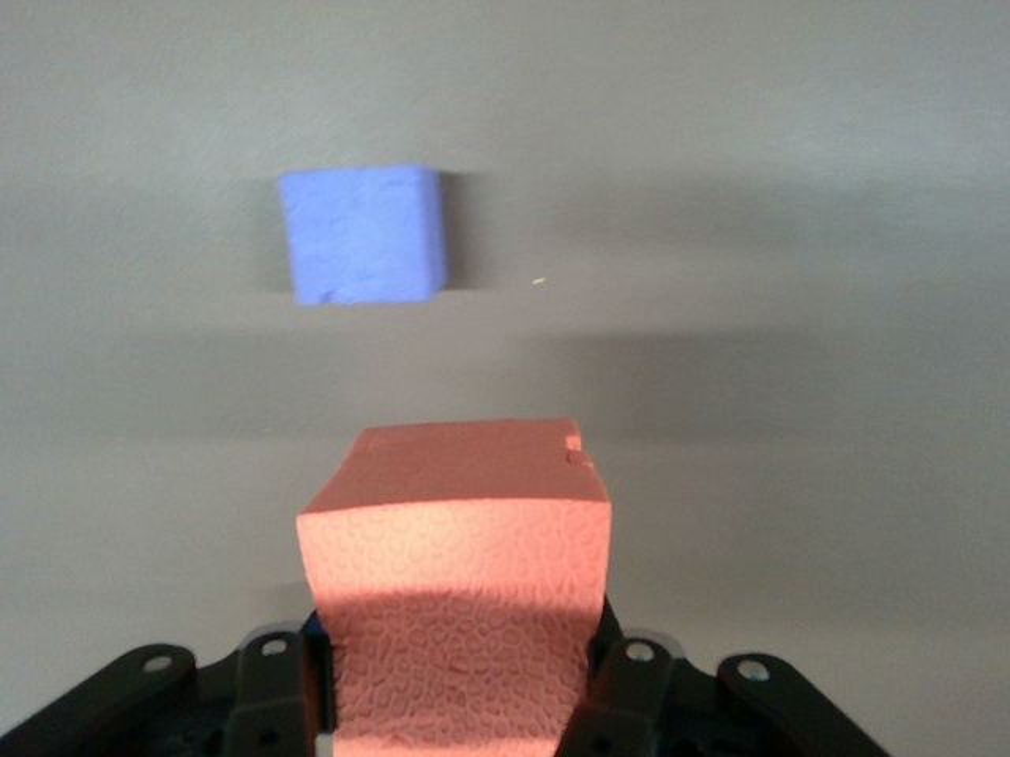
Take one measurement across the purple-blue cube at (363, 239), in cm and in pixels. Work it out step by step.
Actual size ≈ 5.8 cm
Opposite edges: (360, 167), (366, 301)
Size in pixels = sqrt((366 - 360)^2 + (301 - 167)^2) = 134 px
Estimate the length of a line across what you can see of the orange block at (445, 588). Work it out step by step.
Actual size ≈ 5.9 cm
Opposite edges: (311, 588), (603, 588)
Size in pixels = 603 - 311 = 292 px
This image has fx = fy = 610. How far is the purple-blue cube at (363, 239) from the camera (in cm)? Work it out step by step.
Depth = focal length * actual size / size in pixels = 610 * 5.8 / 134 = 26.4 cm
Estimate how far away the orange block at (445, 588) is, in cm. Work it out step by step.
Depth = focal length * actual size / size in pixels = 610 * 5.9 / 292 = 12.3 cm
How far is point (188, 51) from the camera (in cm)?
30.1
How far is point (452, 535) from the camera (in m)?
0.121
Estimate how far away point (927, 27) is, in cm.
28.9
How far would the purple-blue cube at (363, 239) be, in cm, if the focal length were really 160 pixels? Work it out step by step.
Depth = focal length * actual size / size in pixels = 160 * 5.8 / 134 = 6.9 cm
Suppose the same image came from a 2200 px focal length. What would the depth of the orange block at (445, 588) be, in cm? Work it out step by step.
Depth = focal length * actual size / size in pixels = 2200 * 5.9 / 292 = 44.5 cm
